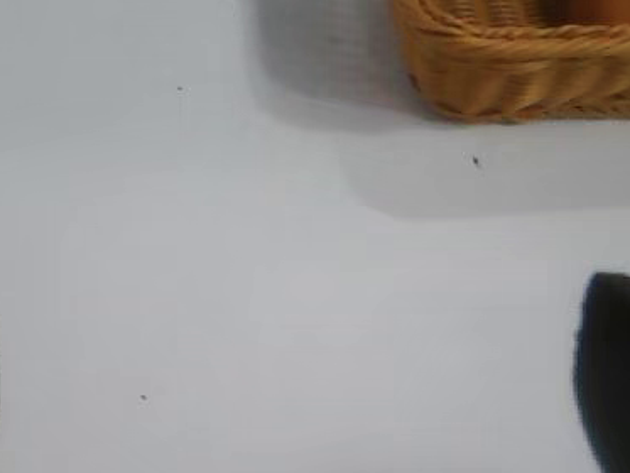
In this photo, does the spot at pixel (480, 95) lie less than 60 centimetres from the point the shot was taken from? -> Yes.
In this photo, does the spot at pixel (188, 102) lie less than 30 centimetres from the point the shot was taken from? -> No.
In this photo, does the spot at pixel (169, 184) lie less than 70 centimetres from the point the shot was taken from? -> Yes.
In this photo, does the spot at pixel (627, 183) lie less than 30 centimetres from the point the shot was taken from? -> No.
